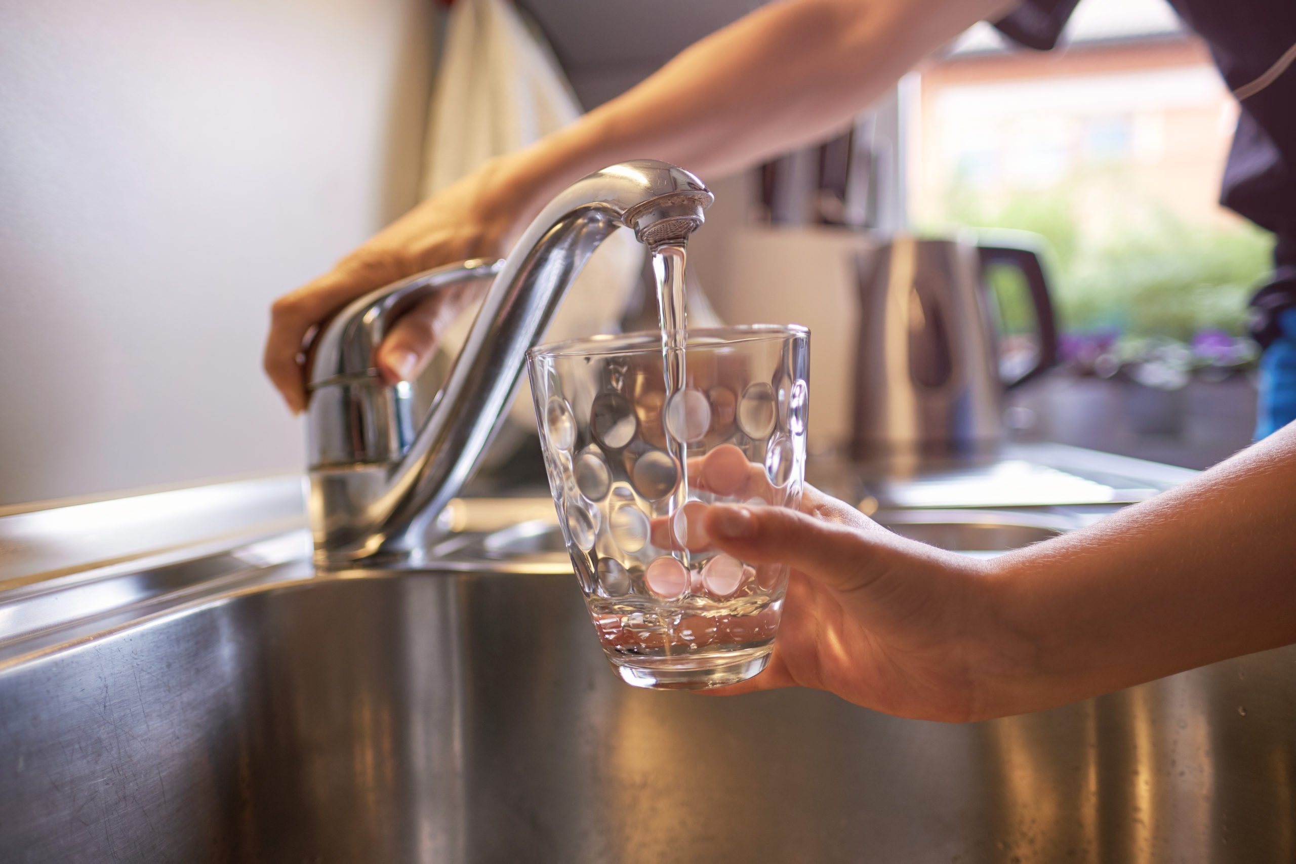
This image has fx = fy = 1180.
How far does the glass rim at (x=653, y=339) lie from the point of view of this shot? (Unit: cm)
About 31.7 centimeters.
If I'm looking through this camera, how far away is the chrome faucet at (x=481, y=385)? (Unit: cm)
About 43.8 centimeters.
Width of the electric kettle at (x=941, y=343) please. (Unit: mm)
About 206 millimeters.
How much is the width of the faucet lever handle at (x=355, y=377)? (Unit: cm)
About 4.4 centimeters.
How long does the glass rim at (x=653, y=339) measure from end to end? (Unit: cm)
About 7.6 centimeters.
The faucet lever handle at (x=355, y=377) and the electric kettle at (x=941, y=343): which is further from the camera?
The electric kettle.
